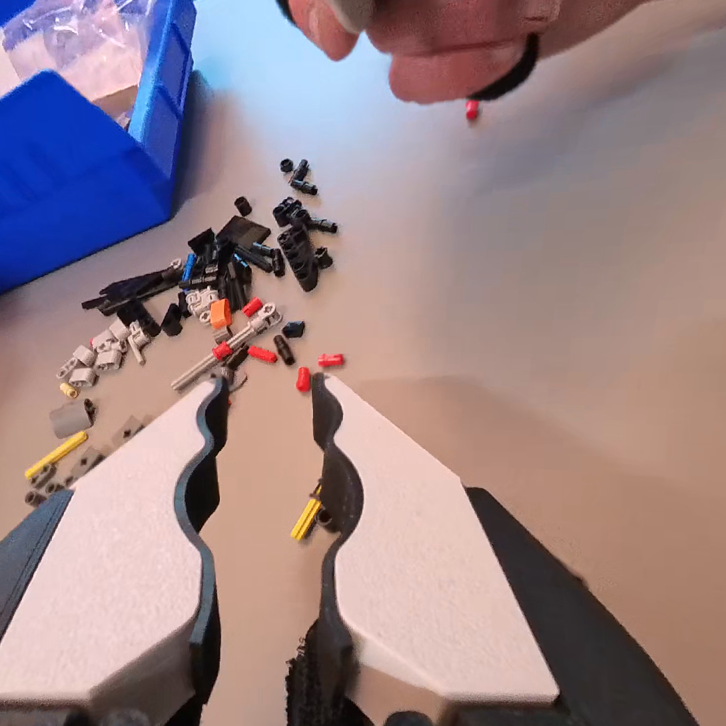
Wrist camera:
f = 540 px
camera to the spot at pixel (15, 358) longer than camera to the spot at pixel (405, 377)?
yep
camera to the spot at pixel (515, 321) longer than camera to the spot at pixel (369, 81)?
nope
camera to the spot at pixel (42, 273) longer than camera to the spot at pixel (473, 433)?
yep
If I'm looking through this camera, how far away is the spot at pixel (405, 607)?
7.1 centimeters
Distance from the spot at pixel (405, 377) to the spot at pixel (405, 607)?
14.8 centimeters
distance the spot at pixel (369, 81) and the spot at pixel (42, 273)
24.6 centimeters
